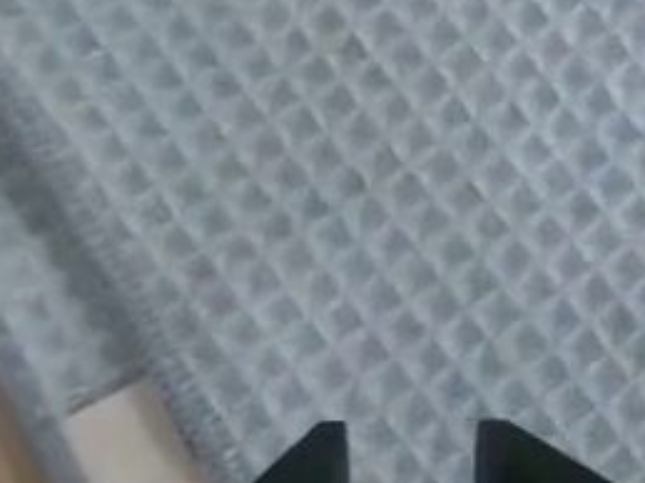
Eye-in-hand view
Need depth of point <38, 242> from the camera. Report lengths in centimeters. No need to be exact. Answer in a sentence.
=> The distance from the camera to point <38, 242> is 15 cm.
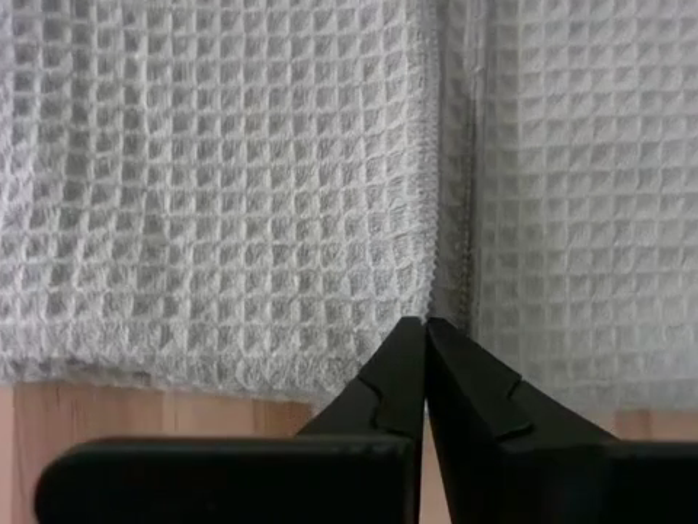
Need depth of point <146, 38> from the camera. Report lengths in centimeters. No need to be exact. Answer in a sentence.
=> The distance from the camera to point <146, 38> is 14 cm.
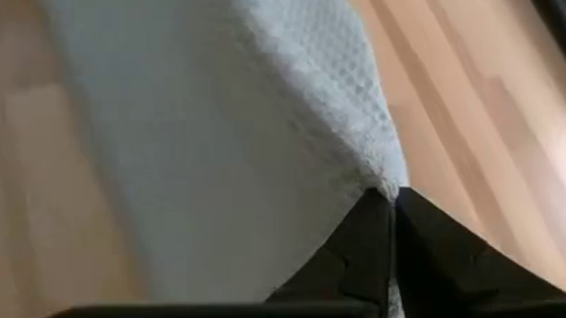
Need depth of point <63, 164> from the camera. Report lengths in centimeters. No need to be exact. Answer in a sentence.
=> The distance from the camera to point <63, 164> is 22 cm.
